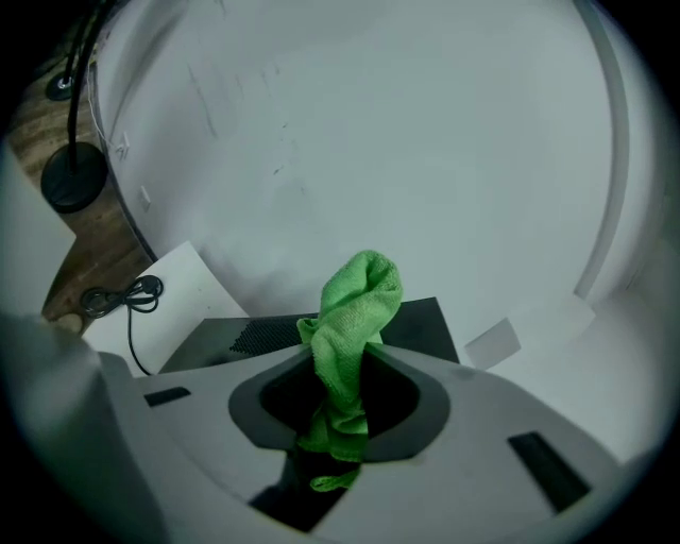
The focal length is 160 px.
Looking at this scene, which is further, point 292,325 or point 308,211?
point 308,211

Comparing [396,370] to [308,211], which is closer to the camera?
[396,370]

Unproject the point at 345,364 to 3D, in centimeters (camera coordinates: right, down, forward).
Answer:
(0.3, 6.4, 9.6)

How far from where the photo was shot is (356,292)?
0.381 ft

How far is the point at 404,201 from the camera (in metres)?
0.310

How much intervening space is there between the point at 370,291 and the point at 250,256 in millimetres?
450

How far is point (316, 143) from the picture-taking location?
26.9 centimetres

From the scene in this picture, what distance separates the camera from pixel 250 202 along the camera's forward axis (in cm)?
35.6

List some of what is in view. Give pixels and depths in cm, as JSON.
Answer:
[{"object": "black mini fridge", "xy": [425, 318], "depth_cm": 14.6}, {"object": "green cloth", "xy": [356, 302], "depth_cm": 10.9}]

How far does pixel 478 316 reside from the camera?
0.482 metres

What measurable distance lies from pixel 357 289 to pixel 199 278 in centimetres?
43.8

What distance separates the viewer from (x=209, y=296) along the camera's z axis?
355 millimetres

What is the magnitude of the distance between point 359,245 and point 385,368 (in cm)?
32.6

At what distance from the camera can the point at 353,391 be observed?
9.6 centimetres

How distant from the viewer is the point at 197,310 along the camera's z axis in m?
0.314

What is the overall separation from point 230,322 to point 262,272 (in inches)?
9.36

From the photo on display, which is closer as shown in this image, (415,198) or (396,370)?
(396,370)

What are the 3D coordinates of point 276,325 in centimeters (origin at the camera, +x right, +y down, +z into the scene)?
(-9.1, 8.2, 21.0)
